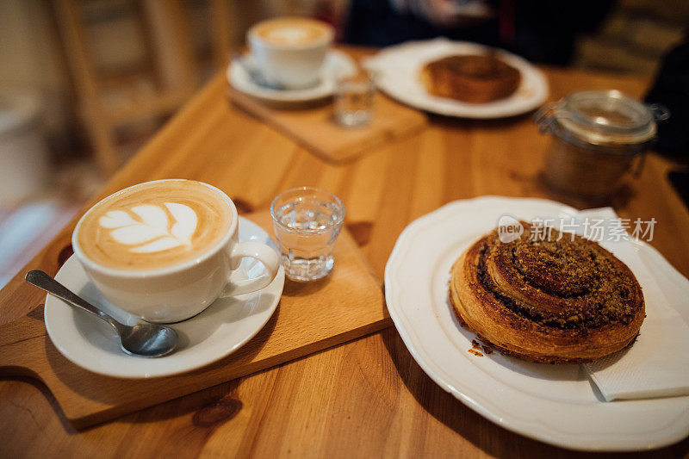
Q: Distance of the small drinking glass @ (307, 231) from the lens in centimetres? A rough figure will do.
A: 40 cm
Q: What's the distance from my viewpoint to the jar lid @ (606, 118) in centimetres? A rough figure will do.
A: 51 cm
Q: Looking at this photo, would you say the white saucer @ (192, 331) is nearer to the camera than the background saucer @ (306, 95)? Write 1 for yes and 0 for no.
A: 1
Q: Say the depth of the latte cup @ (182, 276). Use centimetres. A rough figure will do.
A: 33 cm
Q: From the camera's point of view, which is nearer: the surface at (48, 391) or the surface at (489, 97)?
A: the surface at (48, 391)
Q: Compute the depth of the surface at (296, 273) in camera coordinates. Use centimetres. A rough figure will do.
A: 42 cm
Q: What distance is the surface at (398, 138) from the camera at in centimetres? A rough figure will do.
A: 62 cm
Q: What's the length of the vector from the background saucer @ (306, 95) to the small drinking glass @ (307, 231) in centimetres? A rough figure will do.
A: 28 cm
